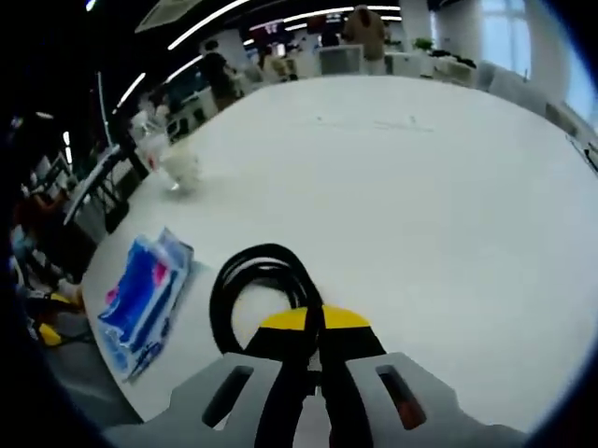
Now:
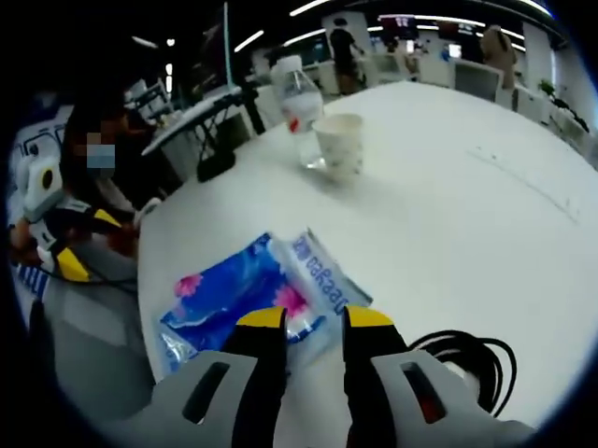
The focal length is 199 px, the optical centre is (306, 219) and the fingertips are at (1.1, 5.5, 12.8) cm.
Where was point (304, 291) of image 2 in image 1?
[163, 261]
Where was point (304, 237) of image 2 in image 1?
[163, 232]
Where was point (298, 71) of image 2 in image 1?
[145, 123]
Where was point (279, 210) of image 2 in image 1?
[155, 227]
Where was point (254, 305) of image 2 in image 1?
[141, 282]
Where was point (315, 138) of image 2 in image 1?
[162, 166]
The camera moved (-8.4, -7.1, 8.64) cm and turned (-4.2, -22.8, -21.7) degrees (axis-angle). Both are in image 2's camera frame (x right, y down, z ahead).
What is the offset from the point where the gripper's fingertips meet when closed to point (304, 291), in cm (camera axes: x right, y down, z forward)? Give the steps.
Match in image 1: (163, 261)
Lens distortion: large, but it mostly cancels out here
Without the rotation = (163, 261) rotated by (4.2, 22.8, 21.7) degrees = (258, 208)
Shift in y = 208 - 291 = -83 px
Pixels from centre = 208 - 219 = -11 px
Depth = (focal length · move down - pixels from centre · move ahead) / shift = (199 · (-7.1) - (-11) · 8.64) / (-83) = (-1412.9 - (-95.04)) / (-83) = -1317.86 / (-83) = 15.9 cm
Right of the camera ≈ -0.2 cm
Down from the camera ≈ 6.0 cm
From the fingertips = (right, down, depth) - fingertips = (-0.2, 6.0, 15.9) - (1.1, 5.5, 12.8) = (-1.3, 0.5, 3.1) cm
Between the fingers? no
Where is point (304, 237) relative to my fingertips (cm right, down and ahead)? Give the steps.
Match in image 1: (163, 232)
Lens distortion: too large to triangulate
Depth ≈ 18.6 cm
Right of the camera = (x - centre x) · depth / focal length = (304 - 306) · 18.6 / 199 = -0.2 cm
Down from the camera = (y - centre y) · depth / focal length = (237 - 219) · 18.6 / 199 = 1.7 cm
From the fingertips = (right, down, depth) - fingertips = (-0.2, 1.7, 18.6) - (1.1, 5.5, 12.8) = (-1.3, -3.8, 5.8) cm
Between the fingers? no
